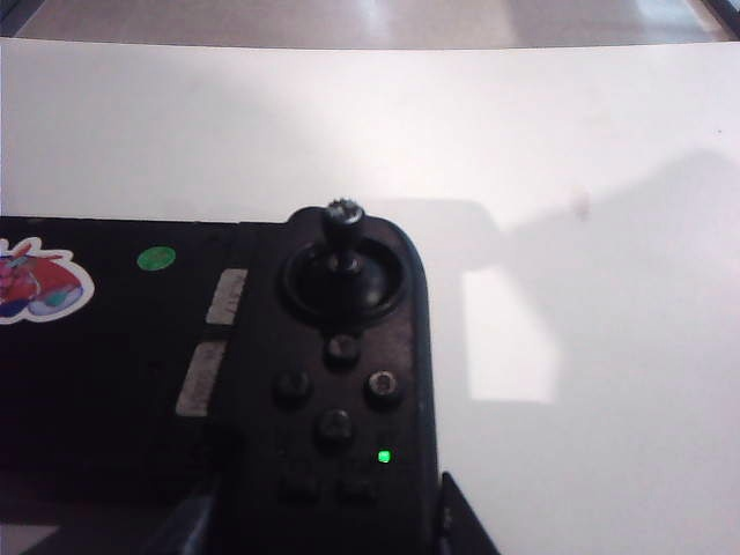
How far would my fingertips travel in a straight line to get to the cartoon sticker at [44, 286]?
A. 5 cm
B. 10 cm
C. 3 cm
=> B
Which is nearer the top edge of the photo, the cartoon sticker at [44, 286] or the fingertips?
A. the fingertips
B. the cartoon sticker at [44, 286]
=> B
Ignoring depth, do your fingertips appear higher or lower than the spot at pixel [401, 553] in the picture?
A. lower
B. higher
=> B
